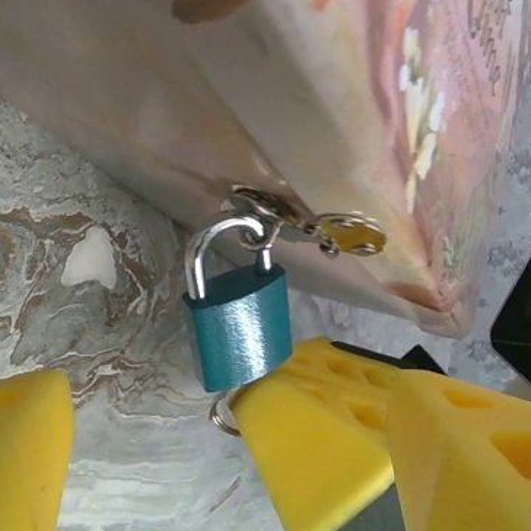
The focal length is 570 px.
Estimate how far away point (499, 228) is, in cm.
66.9
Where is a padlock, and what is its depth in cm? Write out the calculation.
Position in the image: (238, 309)
Edges: (189, 310), (287, 292)
Apparent size = √((287 − 189)² + (310 − 292)²) = 100 px
Physical size ≈ 2.2 cm
Depth = focal length × physical size ÷ apparent size = 570 × 2.2 ÷ 100 = 12.5 cm
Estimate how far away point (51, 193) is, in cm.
14.8
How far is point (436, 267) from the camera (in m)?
0.14
